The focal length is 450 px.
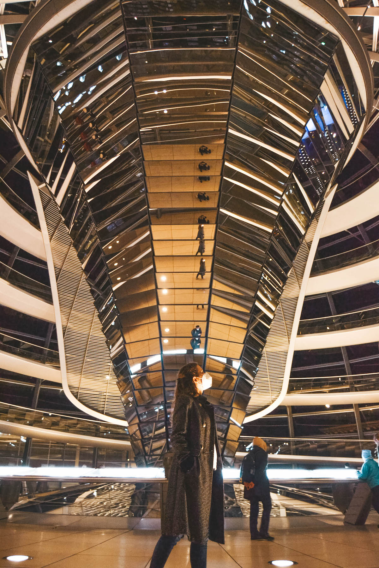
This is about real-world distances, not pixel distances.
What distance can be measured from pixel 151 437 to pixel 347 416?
71.1 ft

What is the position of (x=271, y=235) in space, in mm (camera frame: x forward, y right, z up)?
(11086, 2030, 1204)

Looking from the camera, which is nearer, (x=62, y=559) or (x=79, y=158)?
(x=62, y=559)

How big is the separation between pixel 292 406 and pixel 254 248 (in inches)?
967

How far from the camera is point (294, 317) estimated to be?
55.6 ft

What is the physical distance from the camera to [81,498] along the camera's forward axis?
25.9ft

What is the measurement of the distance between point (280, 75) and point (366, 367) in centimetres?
2627

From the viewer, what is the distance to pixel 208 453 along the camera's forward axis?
343 cm

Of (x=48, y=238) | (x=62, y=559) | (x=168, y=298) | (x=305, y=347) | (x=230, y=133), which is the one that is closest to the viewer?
(x=62, y=559)

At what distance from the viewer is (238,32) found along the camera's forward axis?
7.99 m

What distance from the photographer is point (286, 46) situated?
8250 millimetres

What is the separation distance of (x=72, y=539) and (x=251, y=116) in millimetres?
7995

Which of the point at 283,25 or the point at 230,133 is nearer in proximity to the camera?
the point at 283,25

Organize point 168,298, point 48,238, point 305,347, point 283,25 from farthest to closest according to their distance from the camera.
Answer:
point 305,347 > point 48,238 > point 168,298 > point 283,25

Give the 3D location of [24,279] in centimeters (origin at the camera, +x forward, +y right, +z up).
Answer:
(2217, -813, 24)

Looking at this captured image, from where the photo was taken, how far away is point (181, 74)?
28.0 feet

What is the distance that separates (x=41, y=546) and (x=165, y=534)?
241 cm

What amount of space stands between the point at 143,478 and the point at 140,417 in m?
6.70

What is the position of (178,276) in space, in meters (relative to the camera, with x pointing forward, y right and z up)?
(11.62, -0.29, 0.19)

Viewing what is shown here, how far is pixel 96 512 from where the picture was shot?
7469mm

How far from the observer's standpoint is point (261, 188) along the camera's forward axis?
10266 mm

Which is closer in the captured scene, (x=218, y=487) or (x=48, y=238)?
(x=218, y=487)

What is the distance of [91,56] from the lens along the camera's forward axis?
27.1 ft
